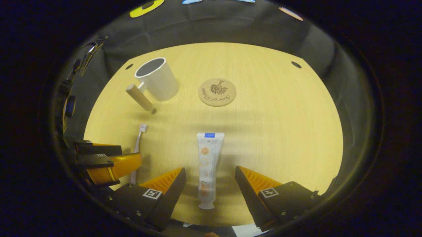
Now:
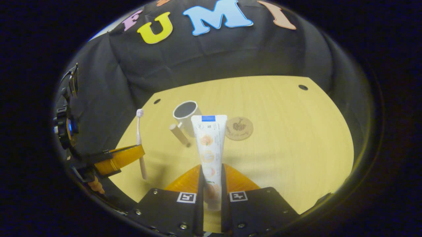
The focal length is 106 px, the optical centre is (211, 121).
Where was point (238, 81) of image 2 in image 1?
[223, 46]
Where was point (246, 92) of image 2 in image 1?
[231, 56]
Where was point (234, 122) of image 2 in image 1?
[213, 84]
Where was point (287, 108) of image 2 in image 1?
[278, 79]
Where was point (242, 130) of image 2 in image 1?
[221, 94]
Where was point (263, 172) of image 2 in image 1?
[247, 149]
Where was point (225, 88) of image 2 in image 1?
[207, 51]
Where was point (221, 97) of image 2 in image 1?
[200, 59]
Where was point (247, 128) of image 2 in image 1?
[229, 92]
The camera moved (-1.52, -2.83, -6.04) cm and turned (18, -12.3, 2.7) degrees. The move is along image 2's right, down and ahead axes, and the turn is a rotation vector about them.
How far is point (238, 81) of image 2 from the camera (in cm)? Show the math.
Match in image 1: (223, 46)
Lens distortion: too large to triangulate
Estimated depth ≈ 55.4 cm
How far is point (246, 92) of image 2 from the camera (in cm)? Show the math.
Match in image 1: (231, 56)
Lens distortion: too large to triangulate
Estimated depth ≈ 45.3 cm
